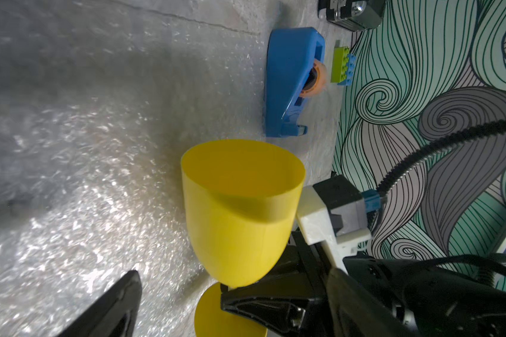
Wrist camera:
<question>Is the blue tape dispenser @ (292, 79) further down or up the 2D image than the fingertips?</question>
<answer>The blue tape dispenser @ (292, 79) is further up in the 2D image.</answer>
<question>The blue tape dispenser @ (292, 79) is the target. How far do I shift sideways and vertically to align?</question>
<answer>It needs 0.064 m to the right and 0.065 m up.</answer>
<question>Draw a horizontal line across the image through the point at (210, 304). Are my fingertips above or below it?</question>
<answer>In the image, the fingertips are above the point at (210, 304).</answer>
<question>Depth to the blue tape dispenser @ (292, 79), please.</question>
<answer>That's 0.218 m.</answer>
